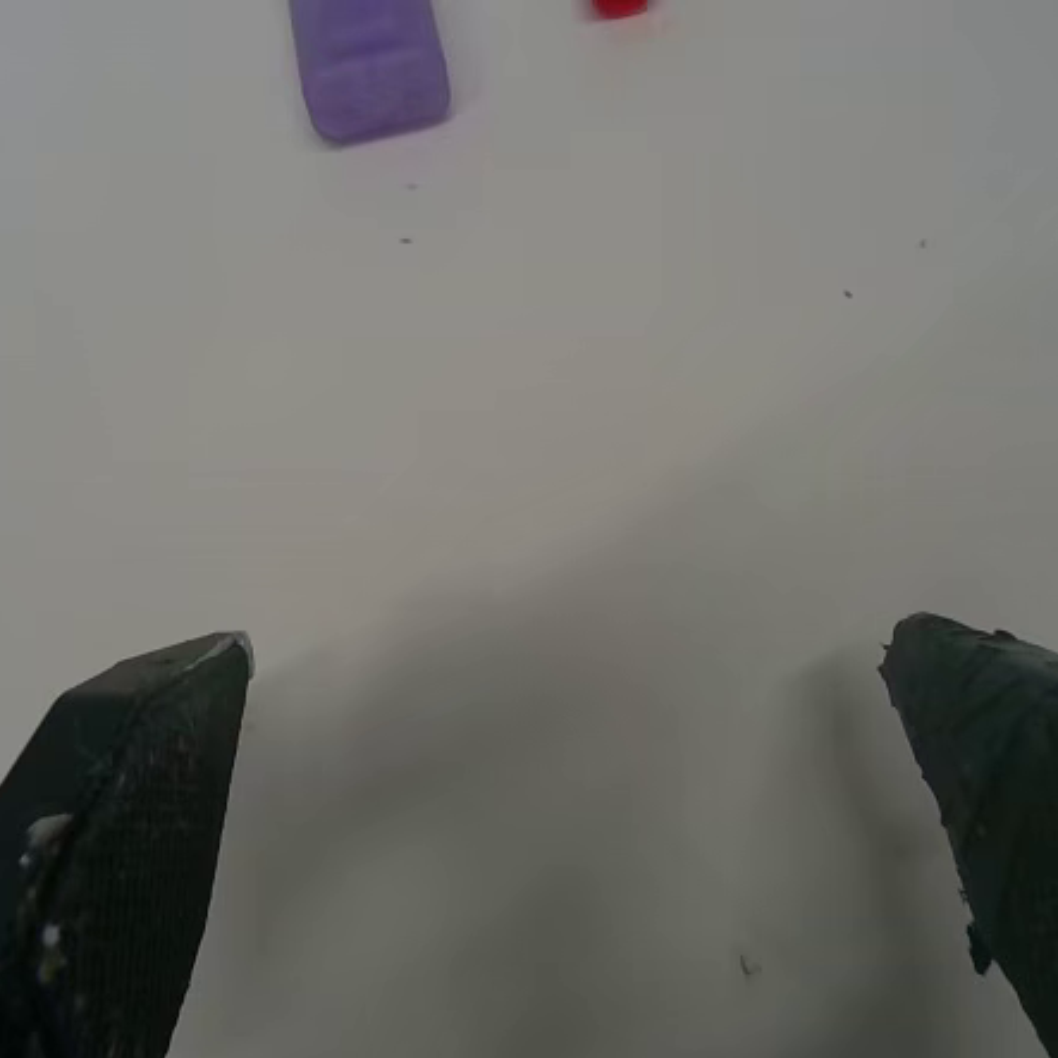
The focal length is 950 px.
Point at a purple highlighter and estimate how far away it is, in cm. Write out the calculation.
Location: (368, 53)
Edge pixels: (302, 74), (441, 51)
Span in pixels = √((441 − 302)² + (74 − 51)²) = 141 px
True span ≈ 2.6 cm
Distance = focal length × true span / span in pixels = 950 × 2.6 / 141 = 17.5 cm
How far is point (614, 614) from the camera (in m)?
0.13
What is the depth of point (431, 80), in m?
0.17
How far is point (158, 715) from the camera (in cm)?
7.8
